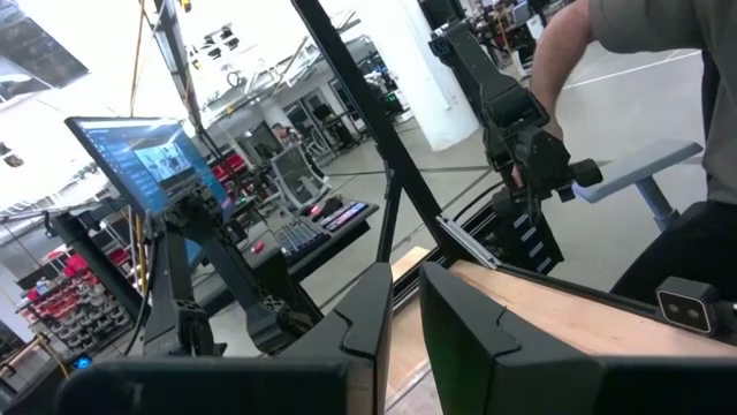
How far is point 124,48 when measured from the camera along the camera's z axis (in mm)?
3647

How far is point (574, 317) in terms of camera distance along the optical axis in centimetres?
49.5

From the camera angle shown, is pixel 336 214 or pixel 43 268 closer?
pixel 336 214

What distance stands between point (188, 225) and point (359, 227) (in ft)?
2.179

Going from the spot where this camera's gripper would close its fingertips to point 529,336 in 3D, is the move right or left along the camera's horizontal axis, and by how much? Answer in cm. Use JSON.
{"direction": "right", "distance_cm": 1.7}

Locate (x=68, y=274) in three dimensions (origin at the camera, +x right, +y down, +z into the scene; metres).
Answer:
(-3.448, 0.724, 4.192)

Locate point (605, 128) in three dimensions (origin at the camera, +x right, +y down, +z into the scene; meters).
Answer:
(1.806, -0.639, 2.868)

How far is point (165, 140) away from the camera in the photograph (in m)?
1.193

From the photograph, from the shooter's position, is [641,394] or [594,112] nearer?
[641,394]

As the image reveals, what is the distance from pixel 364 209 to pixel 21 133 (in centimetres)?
426.3

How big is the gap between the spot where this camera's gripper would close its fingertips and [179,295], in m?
0.465

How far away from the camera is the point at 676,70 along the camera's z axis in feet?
9.921

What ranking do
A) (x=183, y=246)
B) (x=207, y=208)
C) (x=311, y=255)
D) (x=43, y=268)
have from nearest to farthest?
(x=183, y=246), (x=207, y=208), (x=311, y=255), (x=43, y=268)

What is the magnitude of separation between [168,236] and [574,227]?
2070mm

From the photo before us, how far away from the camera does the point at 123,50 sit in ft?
11.961

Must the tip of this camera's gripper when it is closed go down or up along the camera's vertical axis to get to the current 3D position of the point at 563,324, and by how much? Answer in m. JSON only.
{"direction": "down", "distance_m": 0.132}

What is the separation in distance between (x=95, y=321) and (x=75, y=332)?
205 millimetres

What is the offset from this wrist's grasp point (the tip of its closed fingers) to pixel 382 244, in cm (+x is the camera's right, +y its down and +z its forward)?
(1.1, 4.6, 61.5)

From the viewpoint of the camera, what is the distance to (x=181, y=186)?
1.124 m

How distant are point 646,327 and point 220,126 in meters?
5.177

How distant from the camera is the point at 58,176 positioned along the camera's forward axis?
12.571 ft

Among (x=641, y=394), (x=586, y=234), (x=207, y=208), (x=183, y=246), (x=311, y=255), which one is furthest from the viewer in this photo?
(x=586, y=234)

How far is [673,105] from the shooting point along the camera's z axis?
2580 millimetres

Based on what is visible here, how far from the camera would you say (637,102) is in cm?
294.0

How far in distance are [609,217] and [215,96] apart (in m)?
4.586

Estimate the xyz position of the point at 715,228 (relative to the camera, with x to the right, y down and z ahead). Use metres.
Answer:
(0.508, 0.026, 0.545)

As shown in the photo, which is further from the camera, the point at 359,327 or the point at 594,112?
the point at 594,112
